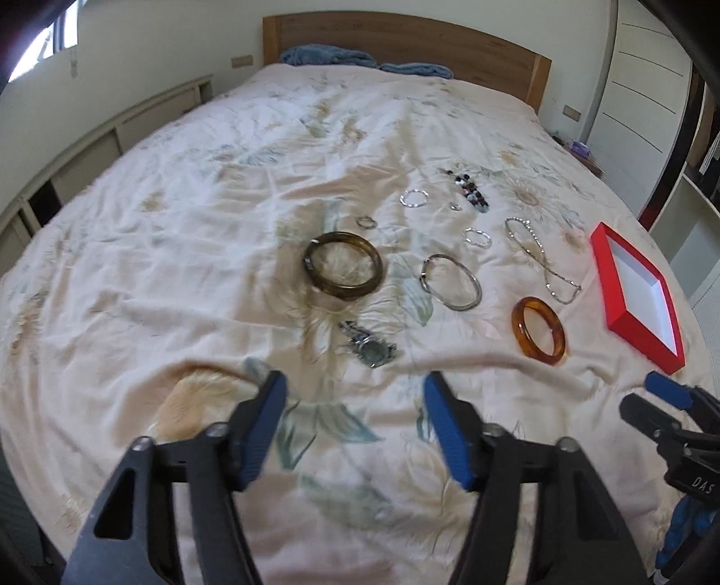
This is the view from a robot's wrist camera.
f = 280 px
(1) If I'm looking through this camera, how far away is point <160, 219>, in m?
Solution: Point <160, 219> lies at roughly 0.289 m from the camera.
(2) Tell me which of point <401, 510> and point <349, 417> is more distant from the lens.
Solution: For point <401, 510> versus point <349, 417>, the deeper object is point <349, 417>.
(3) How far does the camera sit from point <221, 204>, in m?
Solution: Judging by eye, point <221, 204> is 0.290 m from the camera.
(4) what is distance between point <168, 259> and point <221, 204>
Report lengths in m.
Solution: The straight-line distance between point <168, 259> and point <221, 204> is 0.095 m.
